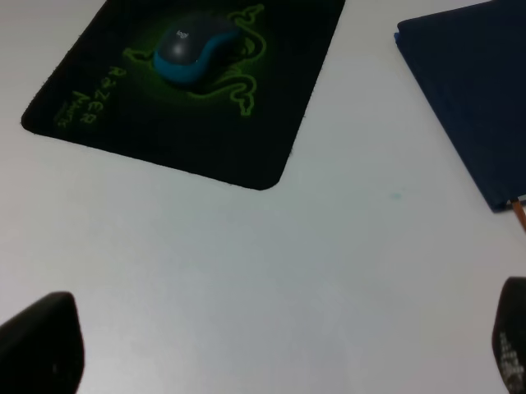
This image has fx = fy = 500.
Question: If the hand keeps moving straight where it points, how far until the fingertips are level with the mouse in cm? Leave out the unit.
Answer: 36.7

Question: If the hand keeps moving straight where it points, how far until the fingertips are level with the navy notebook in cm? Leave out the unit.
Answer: 37.3

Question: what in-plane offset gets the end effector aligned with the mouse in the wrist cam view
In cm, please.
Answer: left: 7.1, up: 2.7

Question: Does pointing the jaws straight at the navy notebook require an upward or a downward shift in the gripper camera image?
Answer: up

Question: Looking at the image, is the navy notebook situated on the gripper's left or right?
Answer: right

